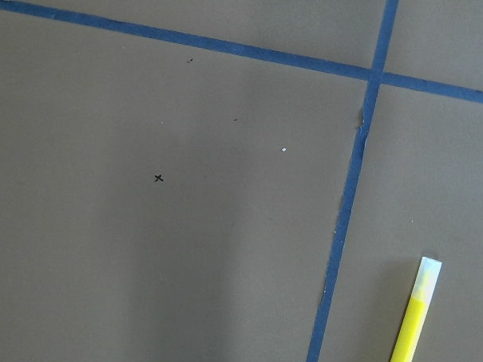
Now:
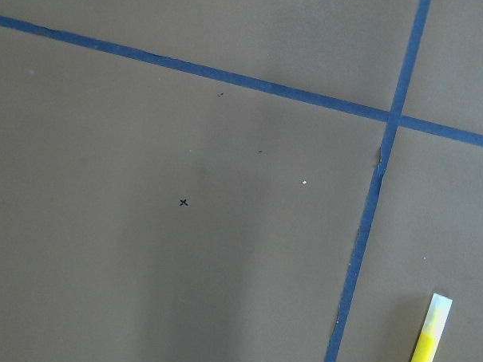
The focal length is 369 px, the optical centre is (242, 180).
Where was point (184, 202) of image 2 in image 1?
[159, 177]
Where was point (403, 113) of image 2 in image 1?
[385, 70]
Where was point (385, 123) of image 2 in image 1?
[366, 82]
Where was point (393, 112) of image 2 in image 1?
[374, 69]
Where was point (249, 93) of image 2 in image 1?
[220, 57]
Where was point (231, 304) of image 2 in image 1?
[215, 280]
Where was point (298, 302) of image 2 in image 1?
[284, 274]
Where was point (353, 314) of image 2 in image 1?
[340, 282]
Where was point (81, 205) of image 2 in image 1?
[52, 187]
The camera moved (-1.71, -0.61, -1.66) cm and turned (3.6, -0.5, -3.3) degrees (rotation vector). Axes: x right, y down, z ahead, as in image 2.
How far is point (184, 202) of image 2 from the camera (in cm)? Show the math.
Same point in image 1: (159, 177)
Lens distortion: small
With the camera's turn undone = (159, 177) rotated by (-3.6, 0.5, 3.3) degrees = (162, 195)
Shift in x = 162 − 184 = -22 px
Pixels from centre = 162 − 242 = -80 px
Depth = (focal length × move right − pixels from centre × move ahead) / shift = (369 × (-1.71) − (-80) × (-1.66)) / (-22) = (-630.99 − 132.8) / (-22) = -763.79 / (-22) = 34.7 cm
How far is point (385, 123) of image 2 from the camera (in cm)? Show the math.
Same point in image 1: (366, 82)
Lens distortion: small
With the camera's turn undone = (366, 82) rotated by (-3.6, 0.5, 3.3) degrees = (373, 113)
Shift in x = 373 − 385 = -12 px
Pixels from centre = 373 − 242 = 131 px
Depth = (focal length × move right − pixels from centre × move ahead) / shift = (369 × (-1.71) − 131 × (-1.66)) / (-12) = (-630.99 − (-217.46)) / (-12) = -413.53 / (-12) = 34.5 cm
